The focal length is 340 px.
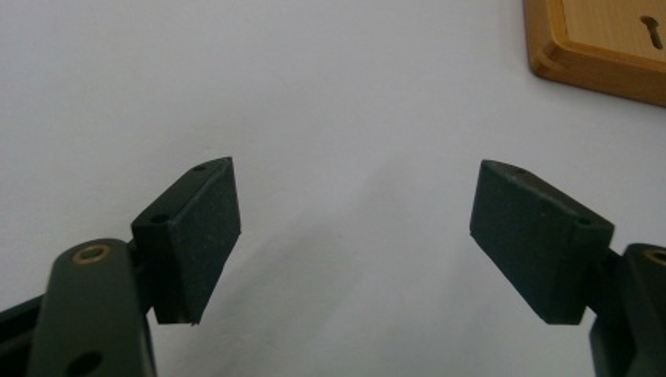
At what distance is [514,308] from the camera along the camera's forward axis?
131 mm

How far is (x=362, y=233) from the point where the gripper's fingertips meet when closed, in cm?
3.9

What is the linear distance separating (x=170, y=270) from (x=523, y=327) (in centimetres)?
12.5

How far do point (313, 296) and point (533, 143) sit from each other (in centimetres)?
13.2

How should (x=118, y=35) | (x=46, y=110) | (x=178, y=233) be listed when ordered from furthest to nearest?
(x=118, y=35) > (x=46, y=110) > (x=178, y=233)

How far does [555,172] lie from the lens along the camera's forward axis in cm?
16.4

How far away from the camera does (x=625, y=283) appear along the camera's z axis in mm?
65

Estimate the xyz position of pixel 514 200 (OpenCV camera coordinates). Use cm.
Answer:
(4.7, 0.3, 8.9)

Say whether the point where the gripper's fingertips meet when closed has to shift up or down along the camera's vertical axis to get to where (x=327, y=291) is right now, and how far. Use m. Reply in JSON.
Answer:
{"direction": "down", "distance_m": 0.043}

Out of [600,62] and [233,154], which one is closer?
[233,154]

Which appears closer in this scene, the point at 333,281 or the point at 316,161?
the point at 333,281

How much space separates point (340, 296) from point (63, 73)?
165 mm

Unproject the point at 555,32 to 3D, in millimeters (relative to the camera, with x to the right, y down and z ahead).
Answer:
(119, -84, 181)

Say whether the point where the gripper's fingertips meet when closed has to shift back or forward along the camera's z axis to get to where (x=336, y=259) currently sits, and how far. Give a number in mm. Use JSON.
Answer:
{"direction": "forward", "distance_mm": 25}

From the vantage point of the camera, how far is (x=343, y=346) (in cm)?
11.8

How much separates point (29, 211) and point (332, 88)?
0.451 feet

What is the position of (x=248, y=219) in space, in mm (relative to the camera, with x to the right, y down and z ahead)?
(-34, 12, 136)

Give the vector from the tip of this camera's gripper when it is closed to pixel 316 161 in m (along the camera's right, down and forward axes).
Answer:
(-0.012, -0.008, 0.045)

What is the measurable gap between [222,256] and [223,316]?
0.123 ft

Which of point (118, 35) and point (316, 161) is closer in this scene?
point (316, 161)

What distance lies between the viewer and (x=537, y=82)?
7.56 inches

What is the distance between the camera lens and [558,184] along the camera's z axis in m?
0.160

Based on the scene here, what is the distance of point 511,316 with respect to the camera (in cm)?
13.0

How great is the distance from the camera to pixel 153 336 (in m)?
0.113

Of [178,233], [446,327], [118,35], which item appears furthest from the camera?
[118,35]

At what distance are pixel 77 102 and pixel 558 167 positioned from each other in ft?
0.748

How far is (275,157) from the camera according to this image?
0.151m
